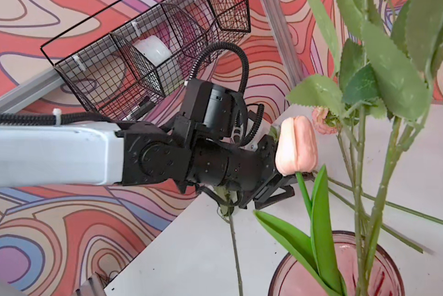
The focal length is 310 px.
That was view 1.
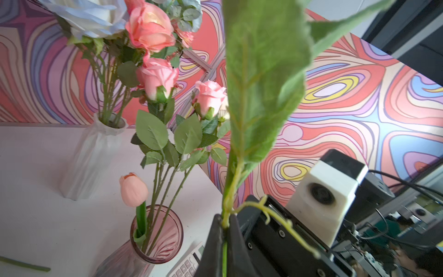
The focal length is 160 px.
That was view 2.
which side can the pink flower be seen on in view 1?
Right
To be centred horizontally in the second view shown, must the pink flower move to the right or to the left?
Right
